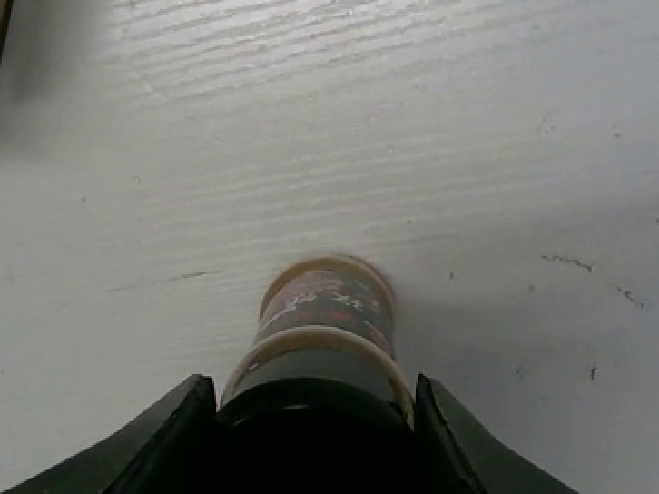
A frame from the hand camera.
what's the real distance point 442,444 to point 0,197
[inches] No need to be exact. Just the number.
Answer:
7
Say the depth of point 411,169. [inches] No need to be exact. Just the number.
Answer:
8
Point 117,295 — depth in inches? No need to be exact. Just the number.
Answer:
9
distance from camera to point 442,444 in inches? No need to be exact. Just the number.
Answer:
4
Give me the depth of point 127,149. [inches] No need to be exact. Just the number.
Answer:
9
